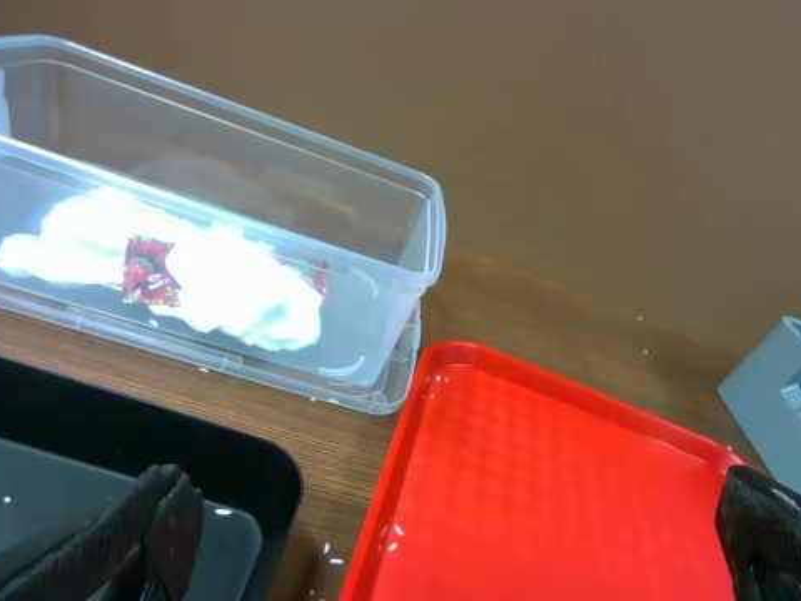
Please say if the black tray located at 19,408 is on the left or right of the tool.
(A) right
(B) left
B
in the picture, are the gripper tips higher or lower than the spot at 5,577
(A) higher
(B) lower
A
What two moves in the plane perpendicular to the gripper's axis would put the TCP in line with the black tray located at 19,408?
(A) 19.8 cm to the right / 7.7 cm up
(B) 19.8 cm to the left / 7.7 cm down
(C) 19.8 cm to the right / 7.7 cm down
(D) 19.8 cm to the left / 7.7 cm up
B
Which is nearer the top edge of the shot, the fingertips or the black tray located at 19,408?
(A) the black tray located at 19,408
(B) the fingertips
A
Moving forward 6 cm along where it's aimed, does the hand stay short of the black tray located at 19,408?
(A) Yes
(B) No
A
